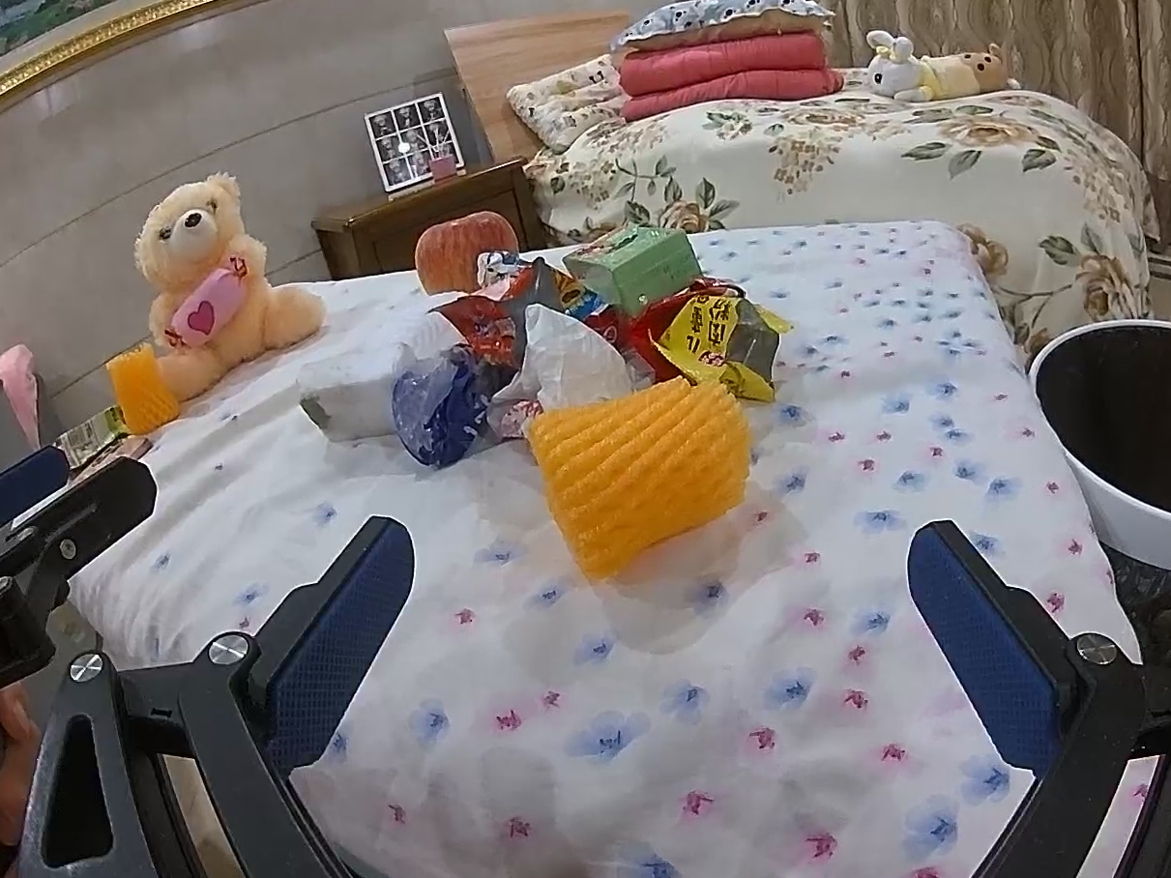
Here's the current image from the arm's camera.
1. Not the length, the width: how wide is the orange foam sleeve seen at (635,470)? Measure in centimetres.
7.4 cm.
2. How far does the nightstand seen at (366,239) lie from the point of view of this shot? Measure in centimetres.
129.1 cm.
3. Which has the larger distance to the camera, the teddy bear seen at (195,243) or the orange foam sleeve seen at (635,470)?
The teddy bear.
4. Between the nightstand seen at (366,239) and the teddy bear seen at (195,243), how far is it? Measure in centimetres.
90.1 cm.
